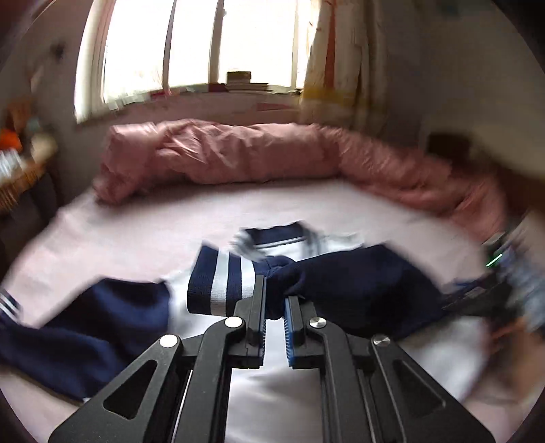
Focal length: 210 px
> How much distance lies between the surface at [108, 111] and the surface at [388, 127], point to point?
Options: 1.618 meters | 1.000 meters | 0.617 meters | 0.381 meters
1.618 meters
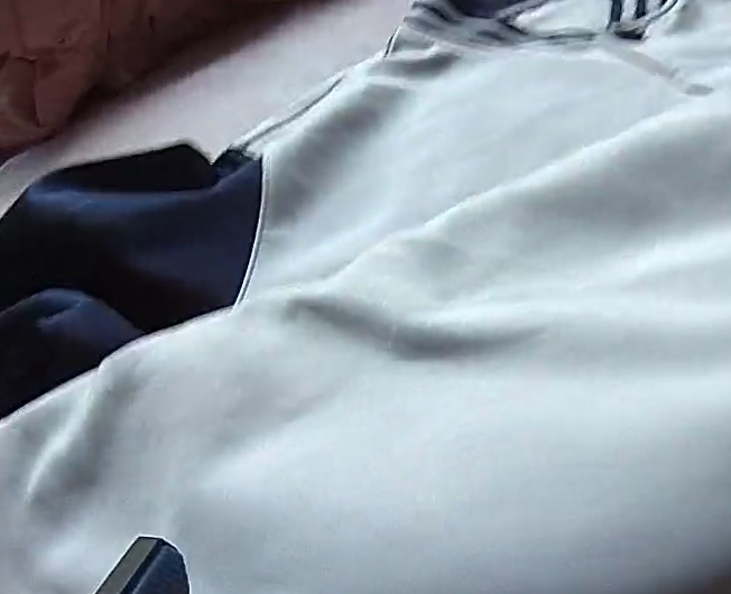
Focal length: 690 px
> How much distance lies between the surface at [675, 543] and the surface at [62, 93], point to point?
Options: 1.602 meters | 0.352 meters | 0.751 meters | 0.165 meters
0.751 meters
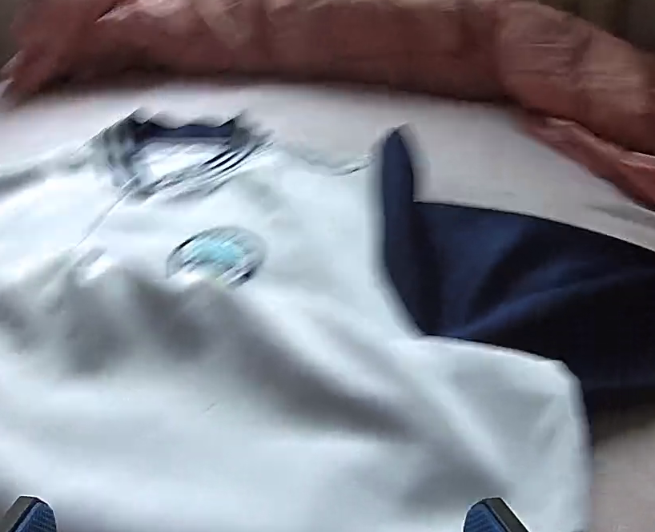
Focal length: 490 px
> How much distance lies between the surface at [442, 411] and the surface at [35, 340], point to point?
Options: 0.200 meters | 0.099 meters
0.200 meters
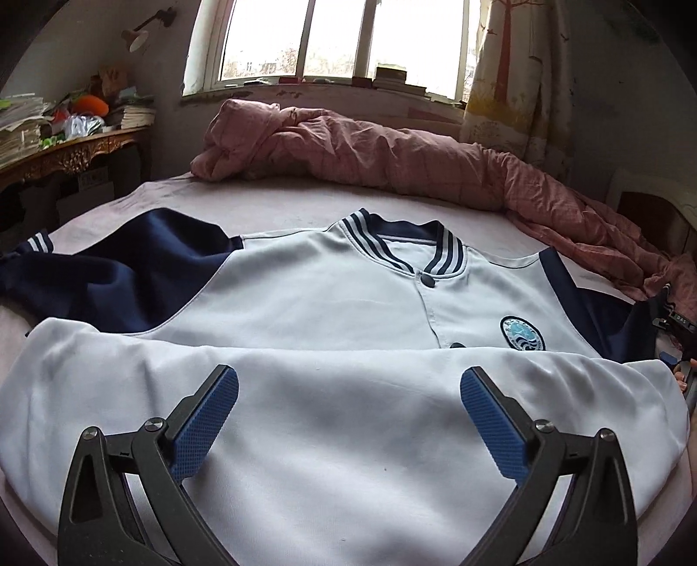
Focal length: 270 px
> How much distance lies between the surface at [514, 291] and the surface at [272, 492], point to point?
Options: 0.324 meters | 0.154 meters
0.324 meters
